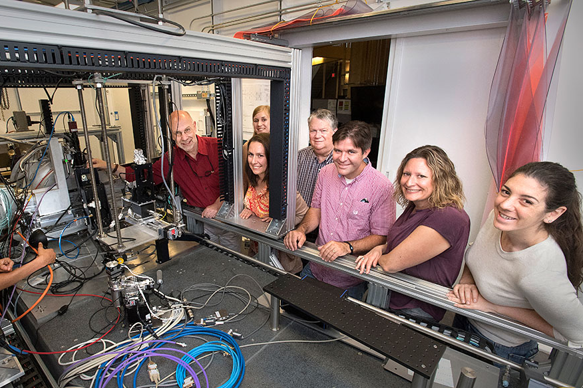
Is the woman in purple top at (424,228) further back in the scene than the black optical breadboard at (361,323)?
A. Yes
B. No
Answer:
A
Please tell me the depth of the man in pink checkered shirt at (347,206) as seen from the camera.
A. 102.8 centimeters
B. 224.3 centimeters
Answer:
B
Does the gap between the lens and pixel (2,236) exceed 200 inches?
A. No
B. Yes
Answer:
A
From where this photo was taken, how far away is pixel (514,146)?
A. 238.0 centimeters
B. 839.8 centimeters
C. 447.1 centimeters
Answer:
A
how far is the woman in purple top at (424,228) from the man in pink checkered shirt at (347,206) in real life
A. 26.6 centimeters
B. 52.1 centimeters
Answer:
B
